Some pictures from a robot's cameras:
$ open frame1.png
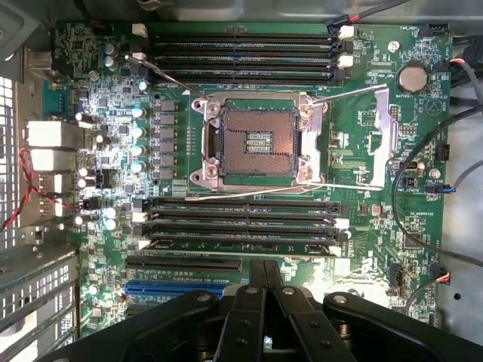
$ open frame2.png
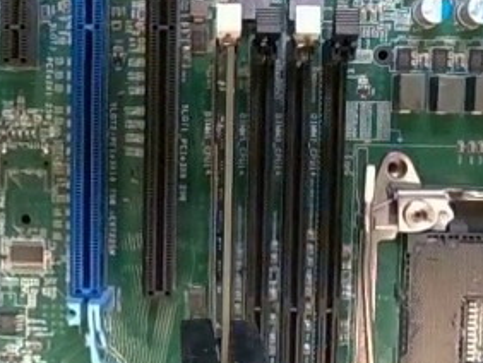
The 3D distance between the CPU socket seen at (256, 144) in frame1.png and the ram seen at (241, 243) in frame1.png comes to 76 millimetres.
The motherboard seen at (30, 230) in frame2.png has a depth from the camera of 193 millimetres.
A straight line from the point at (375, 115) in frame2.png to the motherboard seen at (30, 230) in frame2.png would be 105 millimetres long.
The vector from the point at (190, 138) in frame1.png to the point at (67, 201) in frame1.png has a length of 107 millimetres.
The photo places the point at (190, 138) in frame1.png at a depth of 228 millimetres.
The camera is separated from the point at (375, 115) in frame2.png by 197 millimetres.
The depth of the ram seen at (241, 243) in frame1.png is 228 millimetres.
